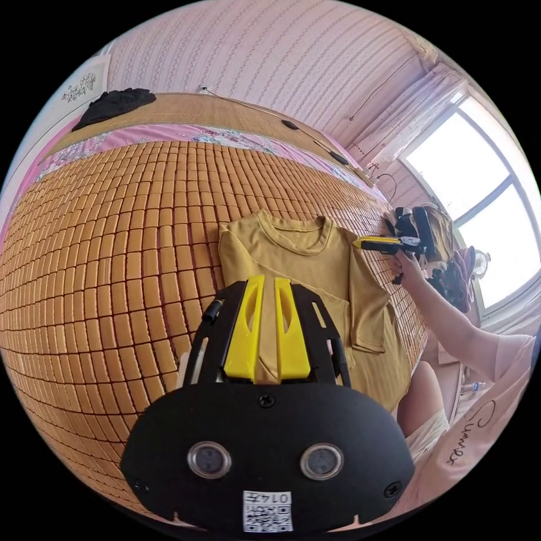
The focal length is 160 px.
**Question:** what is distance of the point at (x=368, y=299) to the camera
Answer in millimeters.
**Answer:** Its depth is about 341mm.

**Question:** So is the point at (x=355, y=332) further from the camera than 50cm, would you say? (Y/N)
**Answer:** N

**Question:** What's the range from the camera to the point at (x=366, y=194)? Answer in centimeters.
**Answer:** Looks like 73.2cm.

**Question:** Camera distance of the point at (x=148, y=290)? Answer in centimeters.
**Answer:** Estimated at 16.1cm.

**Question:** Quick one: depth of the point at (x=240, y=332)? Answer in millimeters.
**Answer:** The depth is 77mm.

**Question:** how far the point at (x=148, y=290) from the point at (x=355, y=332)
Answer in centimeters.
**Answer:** About 34.8cm.

